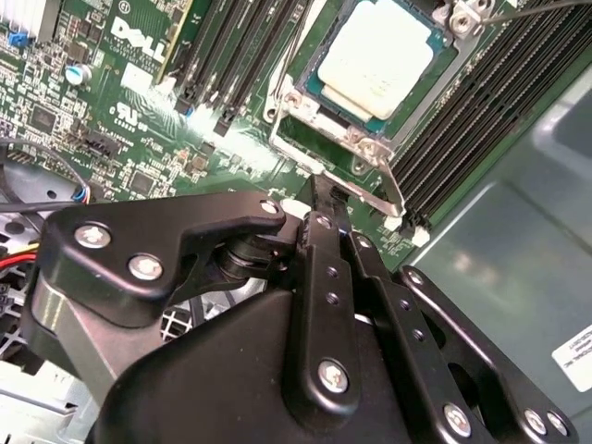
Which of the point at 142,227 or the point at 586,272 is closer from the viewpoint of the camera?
the point at 142,227

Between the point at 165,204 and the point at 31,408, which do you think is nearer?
the point at 165,204

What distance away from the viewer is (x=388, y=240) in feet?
0.751

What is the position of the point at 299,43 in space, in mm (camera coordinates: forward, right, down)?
(171, 2, -83)

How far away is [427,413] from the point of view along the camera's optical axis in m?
0.065

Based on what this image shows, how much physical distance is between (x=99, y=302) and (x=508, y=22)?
199 mm

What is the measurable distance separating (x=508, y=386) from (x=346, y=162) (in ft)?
0.454

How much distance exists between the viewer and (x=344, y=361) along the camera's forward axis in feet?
0.218

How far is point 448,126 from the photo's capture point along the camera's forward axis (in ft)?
0.625

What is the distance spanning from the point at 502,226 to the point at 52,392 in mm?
243

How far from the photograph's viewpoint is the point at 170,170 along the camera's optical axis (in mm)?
206

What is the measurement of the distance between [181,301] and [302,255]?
3.4 centimetres

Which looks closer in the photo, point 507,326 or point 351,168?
point 507,326

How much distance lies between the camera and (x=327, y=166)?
205 mm

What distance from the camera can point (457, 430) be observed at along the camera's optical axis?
0.063 metres

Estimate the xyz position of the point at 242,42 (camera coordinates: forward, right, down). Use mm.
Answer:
(171, -24, -83)

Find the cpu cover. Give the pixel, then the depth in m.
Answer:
[344, 127], 0.187 m

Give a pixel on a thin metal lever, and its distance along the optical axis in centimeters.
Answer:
(392, 188), 19.7 centimeters

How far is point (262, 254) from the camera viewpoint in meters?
0.110
